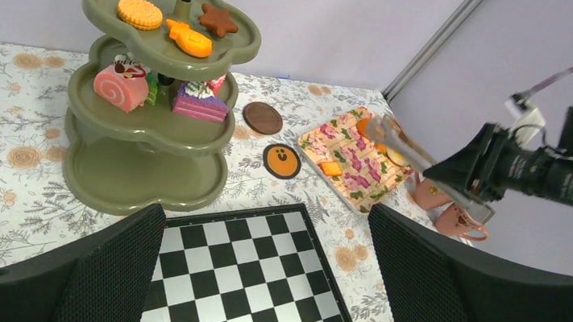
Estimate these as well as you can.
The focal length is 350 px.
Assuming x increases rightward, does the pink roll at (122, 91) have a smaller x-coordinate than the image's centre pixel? Yes
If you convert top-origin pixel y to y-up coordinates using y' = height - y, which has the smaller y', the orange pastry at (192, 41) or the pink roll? The pink roll
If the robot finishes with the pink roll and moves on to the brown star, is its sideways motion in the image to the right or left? Right
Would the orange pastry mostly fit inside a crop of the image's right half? No
